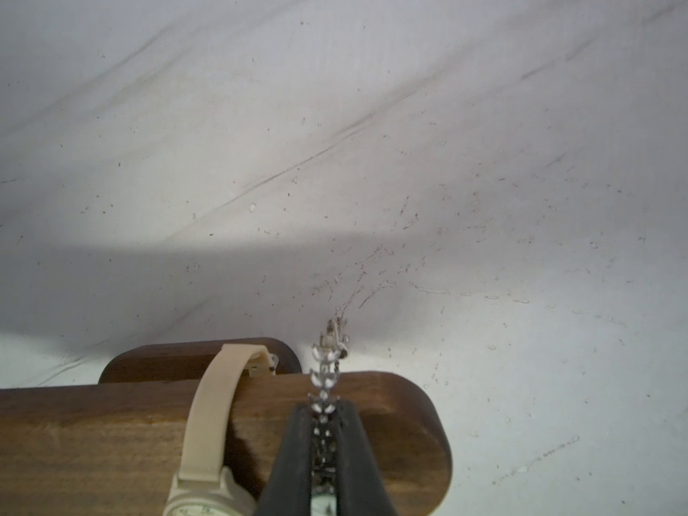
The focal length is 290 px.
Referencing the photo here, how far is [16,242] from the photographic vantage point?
0.195 metres

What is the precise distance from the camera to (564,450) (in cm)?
18.1

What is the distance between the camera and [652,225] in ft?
0.603

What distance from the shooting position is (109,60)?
19.8 centimetres

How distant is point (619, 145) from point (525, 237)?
0.074 m

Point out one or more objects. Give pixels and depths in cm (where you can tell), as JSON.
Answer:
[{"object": "silver chain watch", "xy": [326, 359]}, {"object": "stand", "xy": [43, 440], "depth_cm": 10.4}, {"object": "beige watch", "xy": [211, 403], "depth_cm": 9.5}]

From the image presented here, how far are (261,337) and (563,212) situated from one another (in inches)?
7.80

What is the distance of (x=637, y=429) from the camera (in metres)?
0.180

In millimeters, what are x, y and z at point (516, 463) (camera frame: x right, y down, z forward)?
(99, 111, 181)

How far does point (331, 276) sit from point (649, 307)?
0.599 ft

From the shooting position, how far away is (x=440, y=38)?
0.191 metres

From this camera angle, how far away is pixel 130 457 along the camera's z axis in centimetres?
10.3

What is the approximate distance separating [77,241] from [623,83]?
36.7cm

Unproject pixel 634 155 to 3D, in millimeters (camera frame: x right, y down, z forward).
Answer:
(170, -57, 186)

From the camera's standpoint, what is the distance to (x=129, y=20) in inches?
7.82
